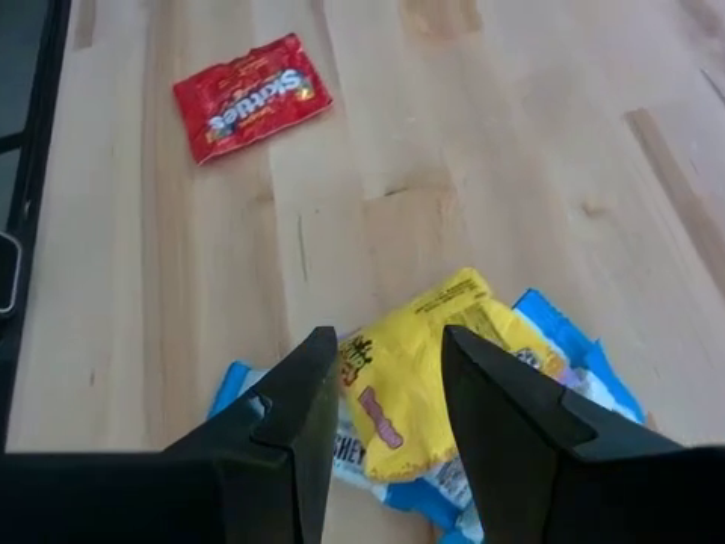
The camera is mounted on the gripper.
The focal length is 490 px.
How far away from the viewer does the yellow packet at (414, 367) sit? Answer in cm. 17.4cm
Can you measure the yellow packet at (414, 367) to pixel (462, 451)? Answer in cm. 7.8cm
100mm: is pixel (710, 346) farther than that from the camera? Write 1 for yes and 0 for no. 1
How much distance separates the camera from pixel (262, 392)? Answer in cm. 7.3cm
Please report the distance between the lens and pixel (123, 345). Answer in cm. 23.4cm
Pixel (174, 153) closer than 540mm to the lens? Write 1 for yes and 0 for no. 1
